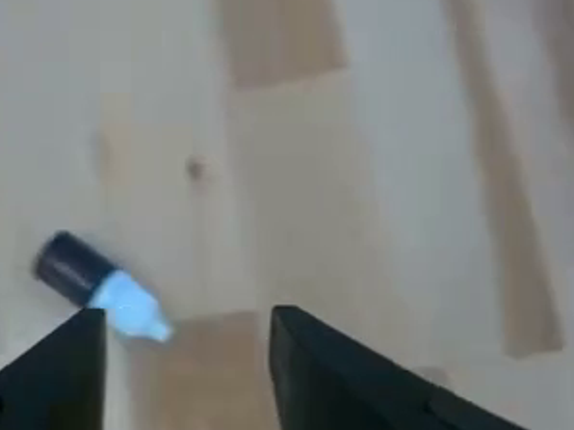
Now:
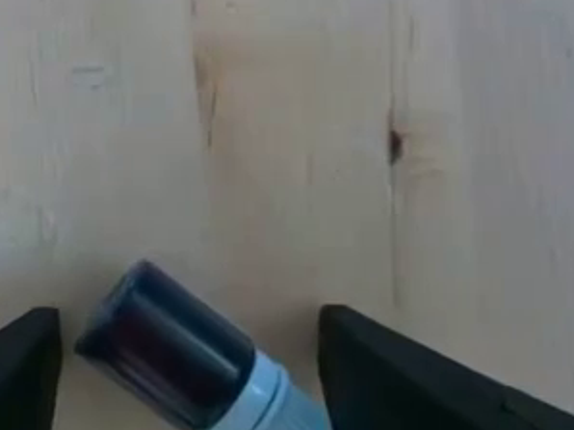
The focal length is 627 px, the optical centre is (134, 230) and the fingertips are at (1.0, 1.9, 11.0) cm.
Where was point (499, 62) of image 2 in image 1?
[245, 126]
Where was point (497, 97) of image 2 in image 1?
[245, 143]
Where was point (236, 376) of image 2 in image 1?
[94, 275]
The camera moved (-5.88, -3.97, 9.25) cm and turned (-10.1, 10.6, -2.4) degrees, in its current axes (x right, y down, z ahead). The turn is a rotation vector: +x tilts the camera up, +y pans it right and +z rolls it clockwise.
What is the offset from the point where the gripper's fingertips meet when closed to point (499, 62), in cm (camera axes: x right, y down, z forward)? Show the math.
Same point in image 1: (245, 126)
Lens distortion: small
With the camera's turn undone = (245, 126) rotated by (10.1, -10.6, 2.4) degrees = (137, 13)
Disparity in x = 137 − 499 = -362 px
Pixels from centre = 137 − 134 = 3 px
Depth = (focal length × move right − pixels from centre × move ahead) ÷ disparity = (627 × (-5.88) − 3 × 9.25) ÷ (-362) = (-3686.76 − 27.75) ÷ (-362) = -3714.51 ÷ (-362) = 10.3 cm
Right of the camera = (x − centre x) × depth ÷ focal length = (499 − 134) × 10.3 ÷ 627 = 6.0 cm
Down from the camera = (y − centre y) × depth ÷ focal length = (62 − 230) × 10.3 ÷ 627 = -2.8 cm
From the fingertips = (right, down, depth) − fingertips = (6.0, -2.8, 10.3) − (1.0, 1.9, 11.0) = (5.0, -4.7, -0.7) cm
Between the fingers? no
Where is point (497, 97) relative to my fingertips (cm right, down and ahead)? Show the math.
Same point in image 1: (245, 143)
Lens distortion: small
With the camera's turn undone = (245, 143) rotated by (10.1, -10.6, 2.4) degrees = (136, 31)
Disparity in x = 136 − 497 = -361 px
Pixels from centre = 136 − 134 = 2 px
Depth = (focal length × move right − pixels from centre × move ahead) ÷ disparity = (627 × (-5.88) − 2 × 9.25) ÷ (-361) = (-3686.76 − 18.5) ÷ (-361) = -3705.26 ÷ (-361) = 10.3 cm
Right of the camera = (x − centre x) × depth ÷ focal length = (497 − 134) × 10.3 ÷ 627 = 6.0 cm
Down from the camera = (y − centre y) × depth ÷ focal length = (97 − 230) × 10.3 ÷ 627 = -2.2 cm
From the fingertips = (right, down, depth) − fingertips = (6.0, -2.2, 10.3) − (1.0, 1.9, 11.0) = (5.0, -4.1, -0.7) cm
Between the fingers? no
